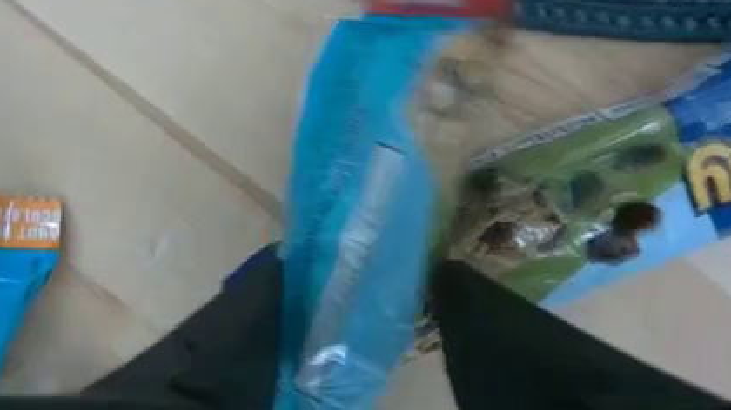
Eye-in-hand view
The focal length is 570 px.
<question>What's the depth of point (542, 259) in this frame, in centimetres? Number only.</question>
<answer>11.0</answer>
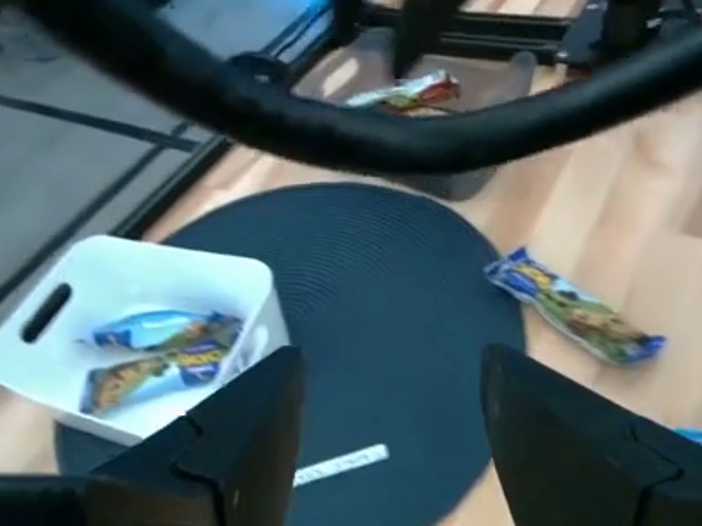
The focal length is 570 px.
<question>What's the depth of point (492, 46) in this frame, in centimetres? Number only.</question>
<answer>66.9</answer>
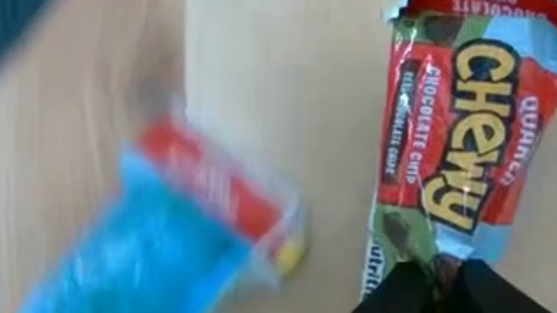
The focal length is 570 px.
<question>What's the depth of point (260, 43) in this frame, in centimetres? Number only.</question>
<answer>14.0</answer>
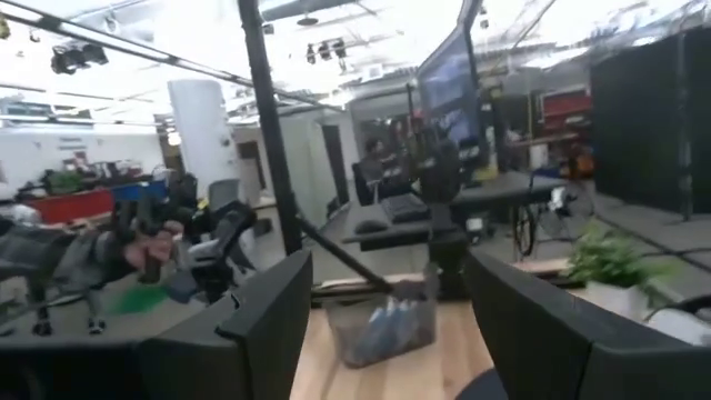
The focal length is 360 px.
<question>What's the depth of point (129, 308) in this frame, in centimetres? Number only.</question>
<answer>330.0</answer>
